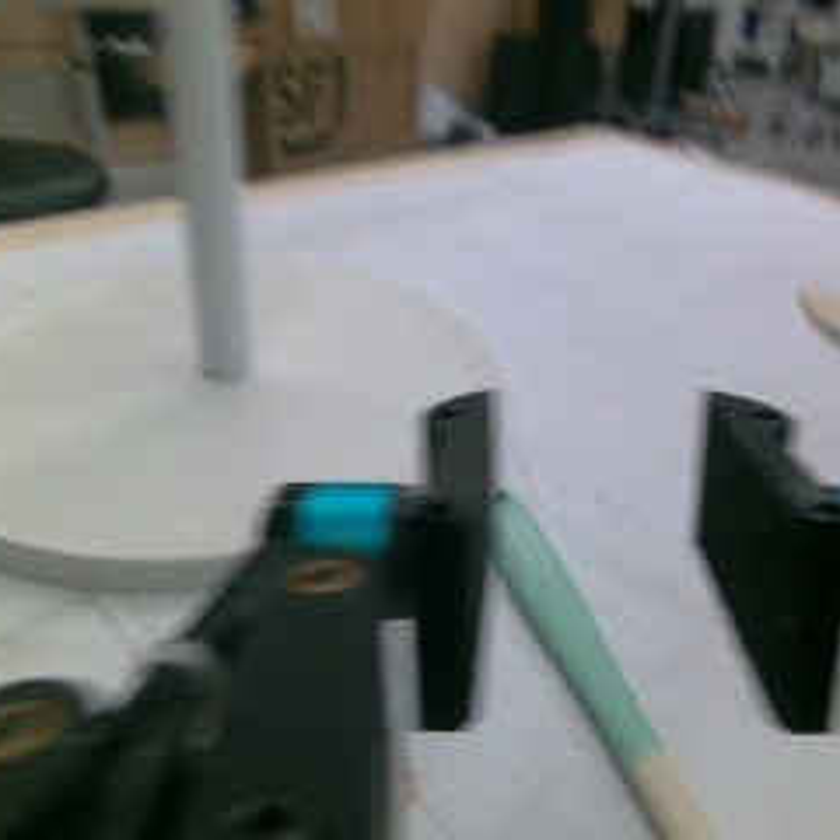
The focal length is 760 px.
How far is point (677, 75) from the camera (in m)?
3.79
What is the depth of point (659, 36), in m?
3.35
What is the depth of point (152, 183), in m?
2.36
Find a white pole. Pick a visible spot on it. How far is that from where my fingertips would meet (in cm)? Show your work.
Where the fingertips would meet: pixel (595, 461), depth: about 11.2 cm
White pole: pixel (222, 306), depth: about 26.4 cm
Ahead = object depth - fingertip depth = 26.4 - 11.2 = 15.2 cm
Right of the fingertips: about -11.6 cm
Down from the fingertips: about -4.5 cm
Total distance = sqrt(ahead^2 + right^2 + down^2) = sqrt(15.2^2 + (-11.6)^2 + (-4.5)^2) = 19.6 cm
